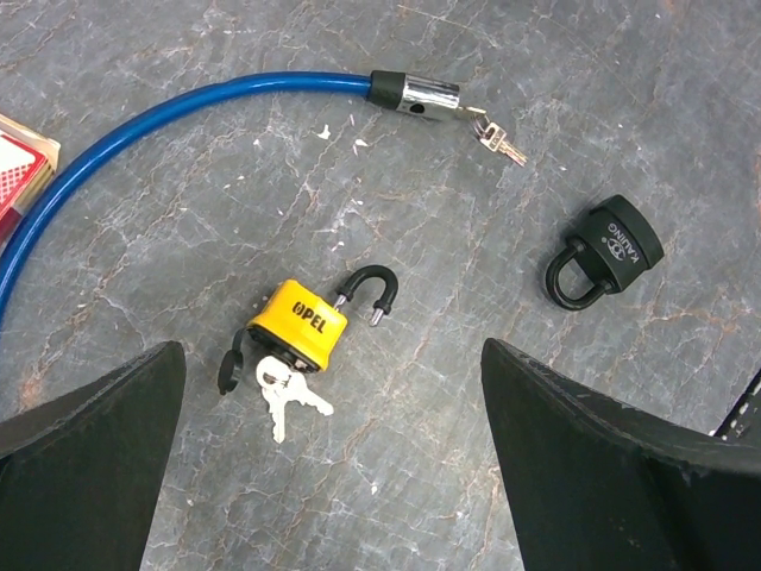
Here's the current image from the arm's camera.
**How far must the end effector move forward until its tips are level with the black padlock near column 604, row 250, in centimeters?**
Roughly 16.1 centimeters.

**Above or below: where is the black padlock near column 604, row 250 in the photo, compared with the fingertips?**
Above.

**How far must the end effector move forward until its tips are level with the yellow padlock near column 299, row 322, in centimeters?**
Roughly 8.6 centimeters.

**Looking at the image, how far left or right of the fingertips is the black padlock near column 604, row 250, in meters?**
Right: 0.187 meters.

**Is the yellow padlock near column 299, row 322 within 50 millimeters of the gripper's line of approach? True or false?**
False.

